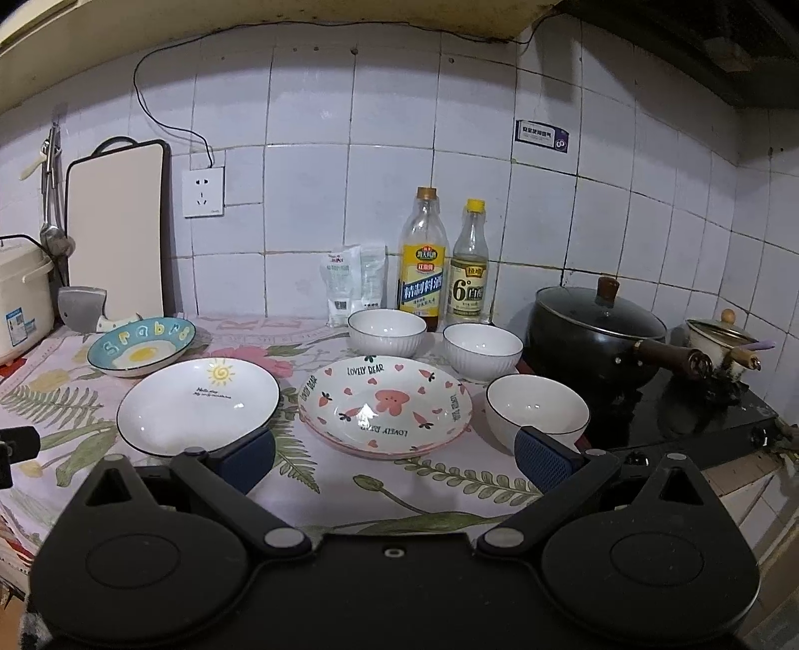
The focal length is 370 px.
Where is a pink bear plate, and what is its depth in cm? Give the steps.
Location: (375, 407)
Edges: (299, 400), (471, 414)
Size in pixels = √((471 − 299)² + (414 − 400)²) = 173 px
True size ≈ 19.6 cm
Distance from the camera = focal length × true size / size in pixels = 370 × 19.6 / 173 = 41.9 cm
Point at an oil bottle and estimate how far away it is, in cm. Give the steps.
Location: (423, 242)
Edges: (401, 256), (444, 260)
Size in pixels = √((444 − 401)² + (260 − 256)²) = 43 px
True size ≈ 7.6 cm
Distance from the camera = focal length × true size / size in pixels = 370 × 7.6 / 43 = 65.4 cm
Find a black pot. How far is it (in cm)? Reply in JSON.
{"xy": [587, 337], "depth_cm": 49.8}
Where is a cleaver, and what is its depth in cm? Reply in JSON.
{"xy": [81, 305], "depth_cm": 57.9}
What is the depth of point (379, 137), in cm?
58.9
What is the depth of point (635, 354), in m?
0.44
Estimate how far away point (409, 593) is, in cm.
4.6
